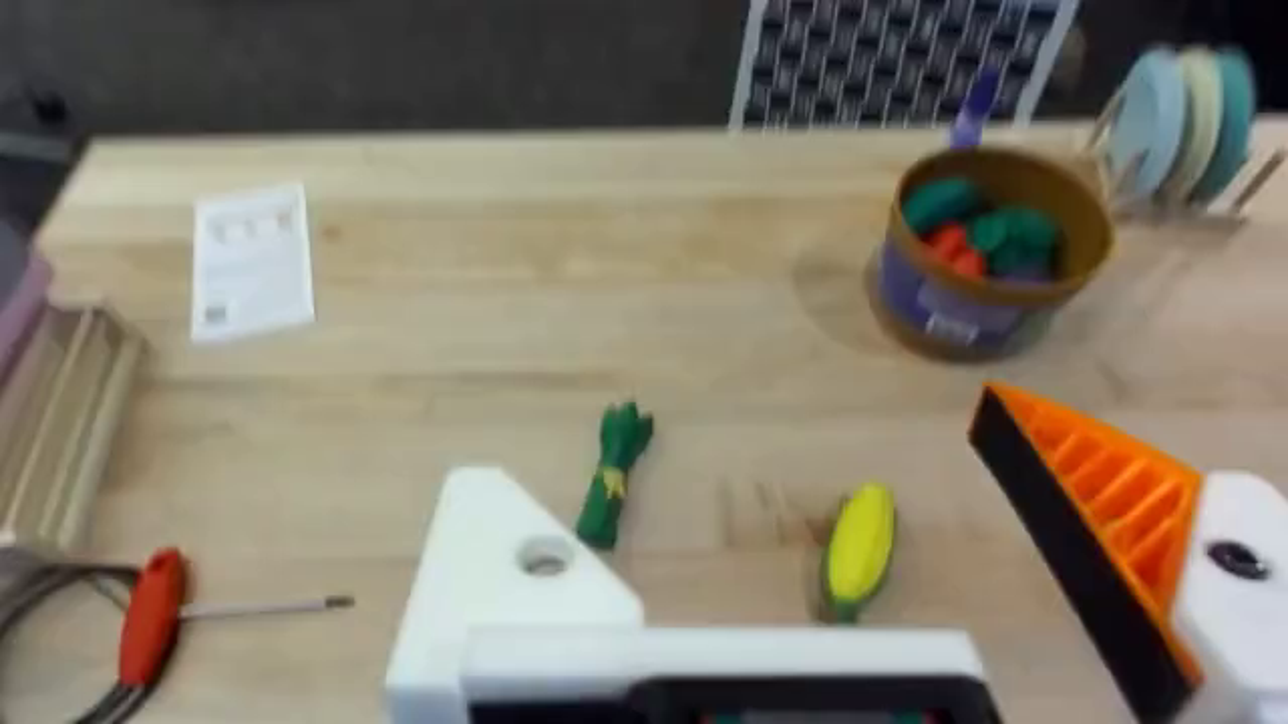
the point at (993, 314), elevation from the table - 7 centimeters
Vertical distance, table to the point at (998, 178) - 8 centimeters
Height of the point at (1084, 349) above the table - 0 centimeters
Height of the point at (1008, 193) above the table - 7 centimeters
